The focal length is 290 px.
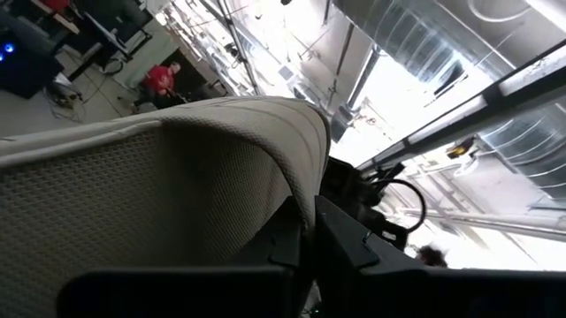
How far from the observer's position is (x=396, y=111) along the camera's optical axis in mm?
3371

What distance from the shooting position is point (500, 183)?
9.466ft

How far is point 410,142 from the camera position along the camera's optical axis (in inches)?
95.99

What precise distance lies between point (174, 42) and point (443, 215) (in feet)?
16.79

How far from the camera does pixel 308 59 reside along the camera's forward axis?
4649 mm

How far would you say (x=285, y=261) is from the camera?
0.198 ft

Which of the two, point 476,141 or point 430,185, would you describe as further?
point 430,185

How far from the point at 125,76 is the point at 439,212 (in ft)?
17.47

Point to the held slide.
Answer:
(160,194)

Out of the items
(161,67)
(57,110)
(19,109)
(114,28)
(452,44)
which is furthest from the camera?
(161,67)

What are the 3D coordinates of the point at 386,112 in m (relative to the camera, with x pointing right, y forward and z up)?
(1.280, 3.585, 0.612)

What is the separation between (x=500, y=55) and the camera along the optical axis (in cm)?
178.5

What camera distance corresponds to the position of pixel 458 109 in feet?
5.63

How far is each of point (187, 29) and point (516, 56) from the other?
4.89 m

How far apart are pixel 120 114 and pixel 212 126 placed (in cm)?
502.8

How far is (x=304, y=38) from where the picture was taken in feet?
13.80

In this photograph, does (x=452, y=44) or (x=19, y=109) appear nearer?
(x=452, y=44)

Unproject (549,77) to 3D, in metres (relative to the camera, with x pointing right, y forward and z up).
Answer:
(1.026, 1.099, 0.326)
